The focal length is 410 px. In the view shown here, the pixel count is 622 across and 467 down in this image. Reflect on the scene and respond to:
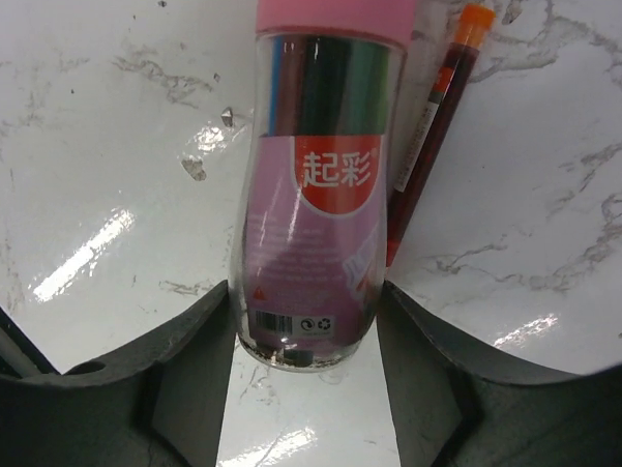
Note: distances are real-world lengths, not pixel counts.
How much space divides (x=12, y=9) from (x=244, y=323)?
151 mm

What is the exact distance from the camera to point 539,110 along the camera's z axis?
0.13 meters

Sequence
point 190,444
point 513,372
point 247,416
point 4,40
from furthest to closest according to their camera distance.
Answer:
point 247,416 → point 4,40 → point 190,444 → point 513,372

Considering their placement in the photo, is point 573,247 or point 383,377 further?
point 383,377

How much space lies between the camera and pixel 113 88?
0.16 meters

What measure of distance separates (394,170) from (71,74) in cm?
13.1

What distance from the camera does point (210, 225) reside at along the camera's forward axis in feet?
0.54

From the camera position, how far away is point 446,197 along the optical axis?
14.1cm

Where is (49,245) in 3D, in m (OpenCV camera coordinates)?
(-0.122, 0.006, 0.187)

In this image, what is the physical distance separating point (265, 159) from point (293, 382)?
0.11m

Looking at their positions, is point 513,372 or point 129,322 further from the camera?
point 129,322

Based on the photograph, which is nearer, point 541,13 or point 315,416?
point 541,13

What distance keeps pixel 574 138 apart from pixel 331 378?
0.424ft

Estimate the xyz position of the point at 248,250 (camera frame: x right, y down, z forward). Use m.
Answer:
(-0.018, 0.005, 0.118)

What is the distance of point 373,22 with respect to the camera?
100 mm

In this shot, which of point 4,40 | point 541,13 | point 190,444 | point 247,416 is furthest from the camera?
point 247,416

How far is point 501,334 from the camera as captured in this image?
15.3 cm

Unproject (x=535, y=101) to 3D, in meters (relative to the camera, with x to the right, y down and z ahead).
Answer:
(0.071, -0.041, 0.126)

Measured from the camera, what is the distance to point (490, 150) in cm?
13.3

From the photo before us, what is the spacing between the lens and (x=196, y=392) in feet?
0.32

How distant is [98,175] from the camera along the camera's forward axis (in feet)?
0.56

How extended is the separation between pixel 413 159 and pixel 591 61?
0.06m

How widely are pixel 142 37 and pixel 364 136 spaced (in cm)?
9.7
